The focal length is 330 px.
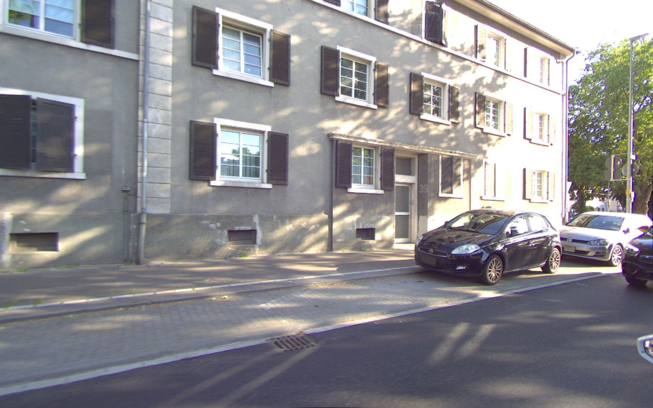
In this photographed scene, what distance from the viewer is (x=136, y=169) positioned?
7.89 m

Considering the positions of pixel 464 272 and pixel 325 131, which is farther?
pixel 325 131

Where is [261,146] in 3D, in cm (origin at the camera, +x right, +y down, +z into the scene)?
(-193, -164, 955)

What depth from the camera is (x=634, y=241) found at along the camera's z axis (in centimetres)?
705

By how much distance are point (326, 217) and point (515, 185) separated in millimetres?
10524

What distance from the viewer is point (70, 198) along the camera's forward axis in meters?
7.38

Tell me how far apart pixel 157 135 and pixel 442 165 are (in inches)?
393

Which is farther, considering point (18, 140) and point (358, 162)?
point (358, 162)

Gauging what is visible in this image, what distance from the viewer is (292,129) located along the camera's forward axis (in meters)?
9.99

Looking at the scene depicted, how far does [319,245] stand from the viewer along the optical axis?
10.3 m

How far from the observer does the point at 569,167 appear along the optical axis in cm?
3238

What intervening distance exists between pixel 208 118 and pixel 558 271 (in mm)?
9509

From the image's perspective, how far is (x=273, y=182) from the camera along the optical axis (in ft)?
31.7

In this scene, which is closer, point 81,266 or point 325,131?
point 81,266

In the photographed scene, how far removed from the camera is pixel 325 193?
10550 millimetres

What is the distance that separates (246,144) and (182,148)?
1.89 meters

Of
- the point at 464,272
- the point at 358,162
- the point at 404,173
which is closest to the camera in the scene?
the point at 464,272

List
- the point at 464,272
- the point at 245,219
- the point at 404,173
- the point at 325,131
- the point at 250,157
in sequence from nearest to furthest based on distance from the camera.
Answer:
the point at 464,272 → the point at 245,219 → the point at 250,157 → the point at 325,131 → the point at 404,173

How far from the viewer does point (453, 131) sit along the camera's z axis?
45.0 feet

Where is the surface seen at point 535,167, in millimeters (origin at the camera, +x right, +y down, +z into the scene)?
(10554, -1898, 17115)

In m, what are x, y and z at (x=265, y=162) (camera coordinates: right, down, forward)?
(-1.80, -1.20, 9.49)

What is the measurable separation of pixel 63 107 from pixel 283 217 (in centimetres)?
560

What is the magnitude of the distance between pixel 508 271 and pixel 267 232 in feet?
20.4
